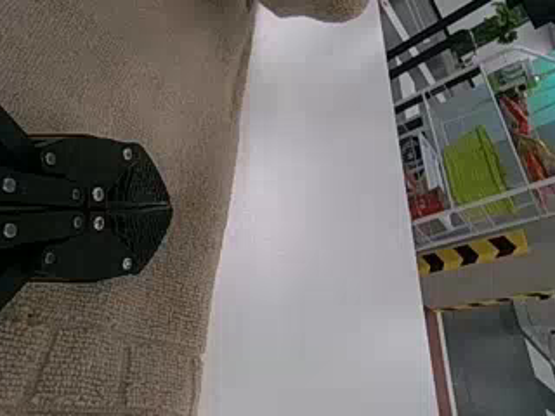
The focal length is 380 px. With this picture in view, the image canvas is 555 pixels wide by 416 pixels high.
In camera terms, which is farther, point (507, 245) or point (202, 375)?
point (507, 245)

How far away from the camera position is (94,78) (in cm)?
20.1

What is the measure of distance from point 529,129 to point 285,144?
5.328 ft

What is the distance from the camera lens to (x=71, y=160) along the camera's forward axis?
0.14 m

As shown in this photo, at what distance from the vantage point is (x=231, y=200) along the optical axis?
0.25 m

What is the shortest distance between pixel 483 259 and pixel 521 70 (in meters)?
1.02

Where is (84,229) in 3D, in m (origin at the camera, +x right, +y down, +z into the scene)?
(-0.073, 0.008, 0.145)

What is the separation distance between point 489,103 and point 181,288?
228.9cm

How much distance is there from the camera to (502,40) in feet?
29.76

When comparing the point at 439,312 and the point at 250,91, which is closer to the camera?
the point at 250,91

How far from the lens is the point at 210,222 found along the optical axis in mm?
217

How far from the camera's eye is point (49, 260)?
0.434ft

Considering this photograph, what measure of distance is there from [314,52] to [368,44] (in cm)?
25.8

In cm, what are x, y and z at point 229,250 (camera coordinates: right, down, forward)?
(-2.9, 2.6, 23.4)

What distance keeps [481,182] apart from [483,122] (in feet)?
2.24

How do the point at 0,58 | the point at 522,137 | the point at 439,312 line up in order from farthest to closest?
the point at 439,312 → the point at 522,137 → the point at 0,58

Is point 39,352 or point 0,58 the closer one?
point 39,352

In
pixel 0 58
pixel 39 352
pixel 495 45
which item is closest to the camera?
pixel 39 352

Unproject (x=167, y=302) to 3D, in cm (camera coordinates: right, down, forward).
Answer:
(-5.5, 4.8, 19.2)

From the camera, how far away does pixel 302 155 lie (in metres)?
0.34

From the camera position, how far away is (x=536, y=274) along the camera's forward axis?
2.20 metres

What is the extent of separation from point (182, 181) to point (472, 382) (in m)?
3.72

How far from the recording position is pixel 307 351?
260 millimetres
